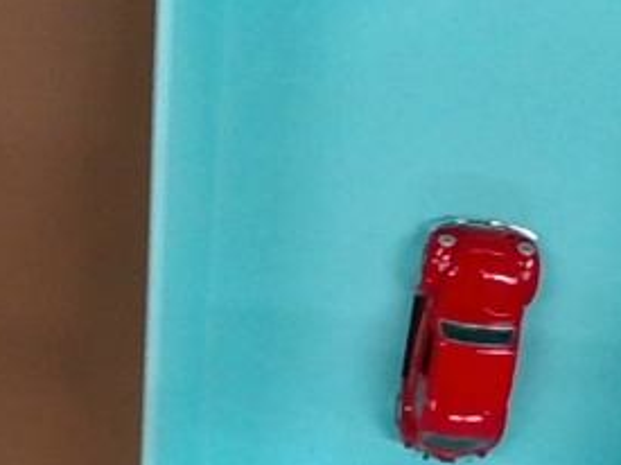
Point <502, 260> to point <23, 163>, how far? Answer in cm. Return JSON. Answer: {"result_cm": 20.3}
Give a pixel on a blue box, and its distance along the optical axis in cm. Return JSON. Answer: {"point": [193, 231], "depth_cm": 33.2}
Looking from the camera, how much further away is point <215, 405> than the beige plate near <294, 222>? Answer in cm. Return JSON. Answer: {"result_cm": null}
